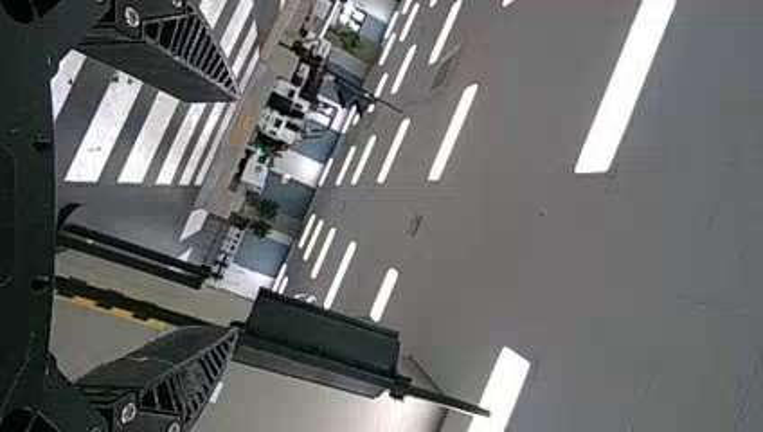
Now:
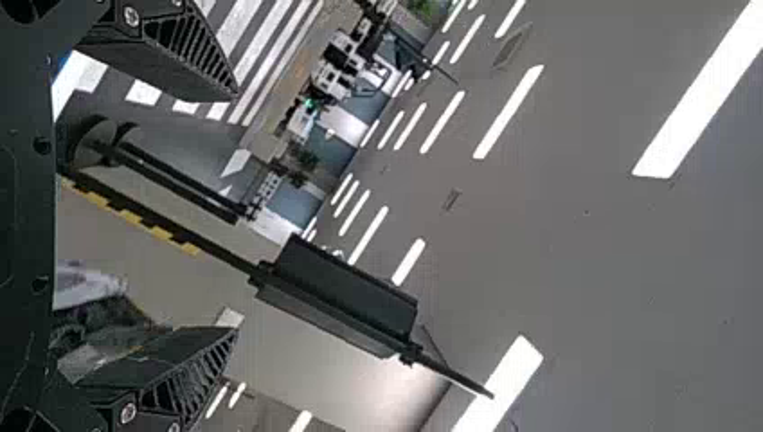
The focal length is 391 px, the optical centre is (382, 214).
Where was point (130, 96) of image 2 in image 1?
[69, 176]
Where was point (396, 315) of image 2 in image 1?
[379, 352]
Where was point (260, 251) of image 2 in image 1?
[230, 311]
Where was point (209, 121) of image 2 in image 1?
[159, 187]
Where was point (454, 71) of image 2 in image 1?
[396, 100]
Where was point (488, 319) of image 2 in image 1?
[471, 336]
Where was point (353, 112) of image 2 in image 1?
[306, 154]
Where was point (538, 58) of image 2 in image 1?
[473, 76]
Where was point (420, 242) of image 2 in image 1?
[392, 272]
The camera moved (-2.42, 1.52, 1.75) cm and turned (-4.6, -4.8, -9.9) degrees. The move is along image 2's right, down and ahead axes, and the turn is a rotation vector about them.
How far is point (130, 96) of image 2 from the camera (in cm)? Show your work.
Same point in image 1: (69, 176)
Lens distortion: small
Without the rotation = (69, 176) rotated by (4.6, 4.8, 9.9) degrees = (128, 99)
Shift in y = 99 − 96 = 3 px, too small to triangulate
Estimated depth ≈ 224.6 cm
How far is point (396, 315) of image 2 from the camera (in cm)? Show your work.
Same point in image 1: (379, 352)
Lens distortion: small
Without the rotation = (379, 352) rotated by (4.6, 4.8, 9.9) degrees = (391, 318)
Shift in x = 391 − 396 = -5 px, too small to triangulate
Estimated depth ≈ 182.2 cm
